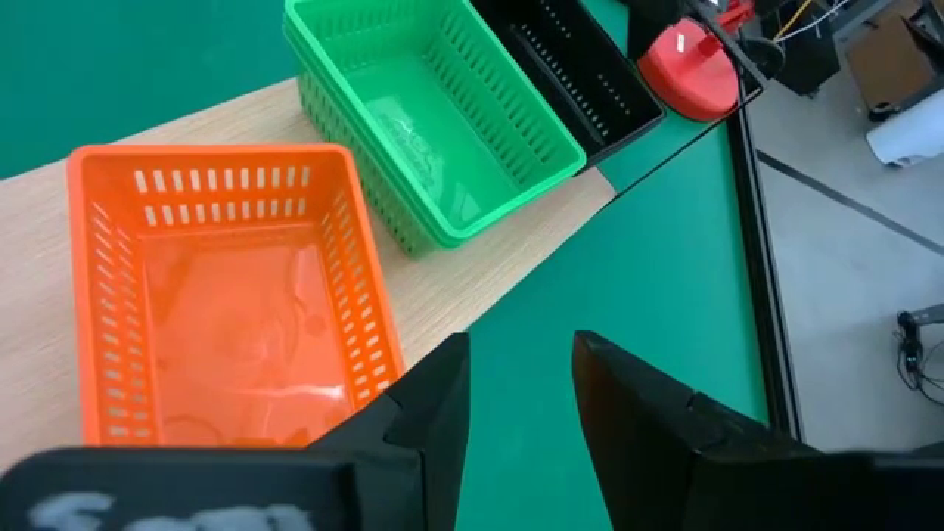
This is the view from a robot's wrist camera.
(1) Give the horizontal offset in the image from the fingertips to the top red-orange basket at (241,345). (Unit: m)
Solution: Left: 0.125 m.
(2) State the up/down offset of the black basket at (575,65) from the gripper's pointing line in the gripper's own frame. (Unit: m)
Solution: Up: 0.073 m.
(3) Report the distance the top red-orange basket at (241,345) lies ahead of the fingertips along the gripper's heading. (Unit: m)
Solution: 0.108 m.
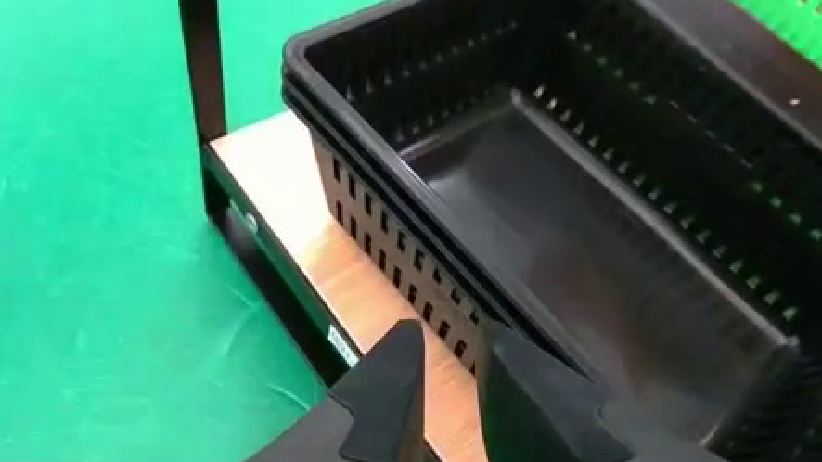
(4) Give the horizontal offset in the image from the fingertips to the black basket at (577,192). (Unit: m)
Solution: Right: 0.051 m.
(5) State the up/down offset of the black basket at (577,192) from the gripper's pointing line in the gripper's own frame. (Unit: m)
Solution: Up: 0.006 m.
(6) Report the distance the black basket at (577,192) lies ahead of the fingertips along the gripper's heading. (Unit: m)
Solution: 0.096 m.
